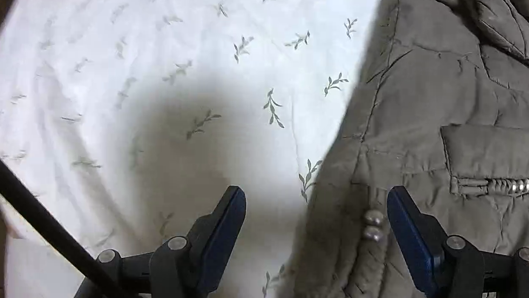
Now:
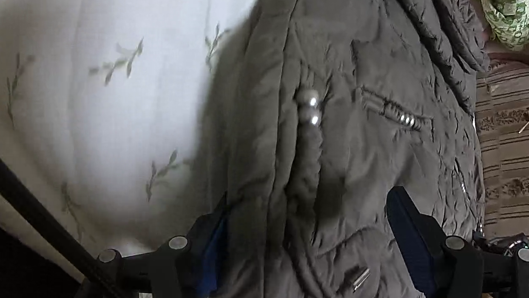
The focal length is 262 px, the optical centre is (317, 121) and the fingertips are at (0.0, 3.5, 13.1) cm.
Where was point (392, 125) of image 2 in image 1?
[502, 200]
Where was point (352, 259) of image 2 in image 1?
out of view
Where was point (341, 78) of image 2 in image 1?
[424, 178]
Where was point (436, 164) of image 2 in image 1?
out of view
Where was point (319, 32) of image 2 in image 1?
[393, 143]
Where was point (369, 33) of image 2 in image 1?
[464, 107]
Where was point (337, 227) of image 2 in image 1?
out of view
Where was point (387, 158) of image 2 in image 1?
[483, 238]
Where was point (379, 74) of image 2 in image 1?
[475, 154]
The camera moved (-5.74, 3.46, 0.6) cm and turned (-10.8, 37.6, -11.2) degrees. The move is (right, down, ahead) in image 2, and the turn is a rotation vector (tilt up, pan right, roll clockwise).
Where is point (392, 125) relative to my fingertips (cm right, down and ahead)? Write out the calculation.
Same point in image 1: (502, 200)
Lens distortion: too large to triangulate
Depth by eye ~ 19.7 cm
Right of the camera ~ 5.8 cm
Down from the camera ~ 0.3 cm
Offset = (right, down, depth) - fingertips = (5.8, 0.3, 19.7) - (0.0, 3.5, 13.1) = (5.8, -3.2, 6.6) cm
Between the fingers? no
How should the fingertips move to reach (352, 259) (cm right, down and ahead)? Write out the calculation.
Same point in image 1: out of view, so can't triangulate
Depth by eye ~ 12.5 cm
Right of the camera ~ 1.8 cm
Down from the camera ~ 7.4 cm
Offset = (right, down, depth) - fingertips = (1.8, 7.4, 12.5) - (0.0, 3.5, 13.1) = (1.8, 3.9, -0.6) cm
Between the fingers? no
